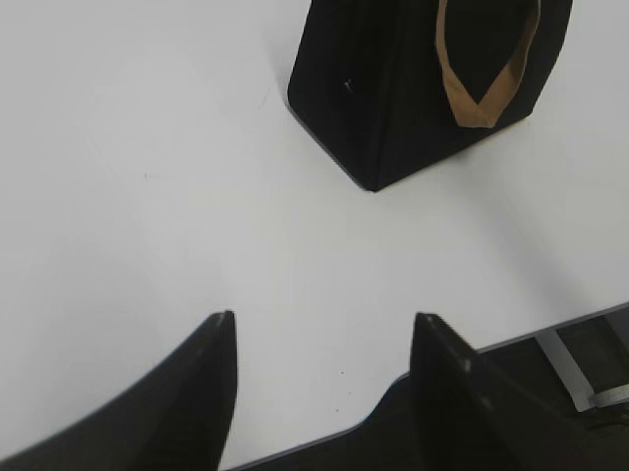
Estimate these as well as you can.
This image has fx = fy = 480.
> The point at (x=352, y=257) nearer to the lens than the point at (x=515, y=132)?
yep
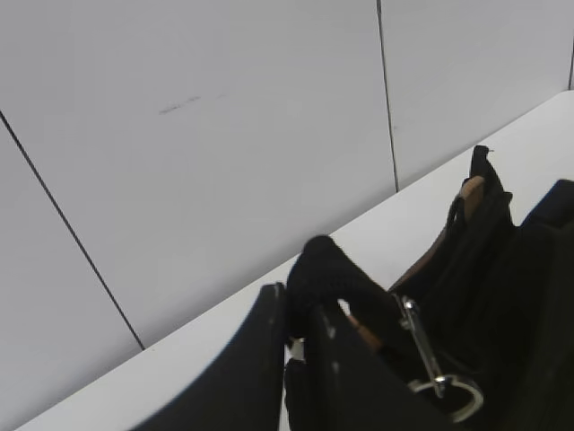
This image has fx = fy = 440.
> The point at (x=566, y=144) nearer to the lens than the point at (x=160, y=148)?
nope
